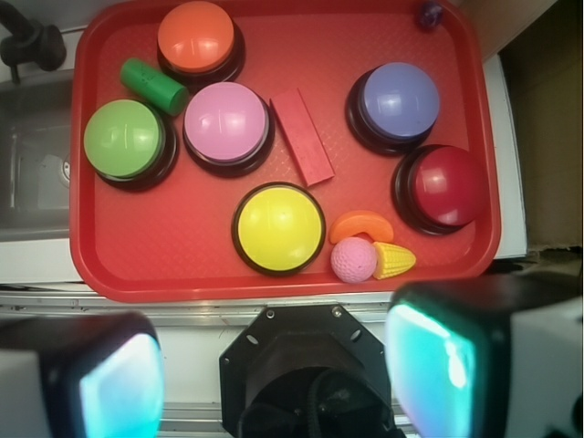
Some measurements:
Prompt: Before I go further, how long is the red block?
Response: 3.6 in

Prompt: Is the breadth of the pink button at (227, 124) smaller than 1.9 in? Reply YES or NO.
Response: NO

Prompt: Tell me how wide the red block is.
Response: 1.1 in

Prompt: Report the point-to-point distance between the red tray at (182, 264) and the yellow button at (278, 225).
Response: 4.1 in

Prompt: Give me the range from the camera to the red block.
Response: 10.8 in

